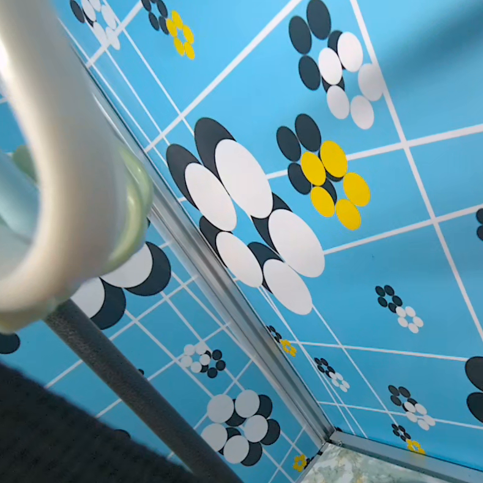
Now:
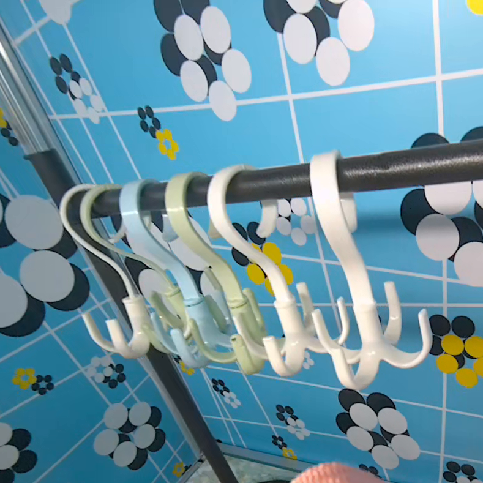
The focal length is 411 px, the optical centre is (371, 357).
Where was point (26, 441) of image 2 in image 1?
[128, 440]
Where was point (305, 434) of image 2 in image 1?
[430, 423]
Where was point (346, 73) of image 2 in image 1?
out of view
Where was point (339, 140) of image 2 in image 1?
out of view
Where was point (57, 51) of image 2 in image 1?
out of view
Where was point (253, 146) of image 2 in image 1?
out of view
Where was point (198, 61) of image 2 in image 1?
out of view
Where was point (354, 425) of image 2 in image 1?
out of view
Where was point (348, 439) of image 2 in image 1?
out of view
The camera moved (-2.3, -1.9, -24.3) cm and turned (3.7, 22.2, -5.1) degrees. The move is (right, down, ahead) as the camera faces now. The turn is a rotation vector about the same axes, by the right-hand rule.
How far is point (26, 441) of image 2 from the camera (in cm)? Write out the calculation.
Same point in image 1: (128, 440)
Lens distortion: small, but non-square pixels can throw off triangulation
Estimated depth: about 66.9 cm
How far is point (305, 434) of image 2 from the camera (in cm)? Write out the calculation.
Same point in image 1: (430, 423)
Lens distortion: small, but non-square pixels can throw off triangulation
Estimated depth: about 81.6 cm
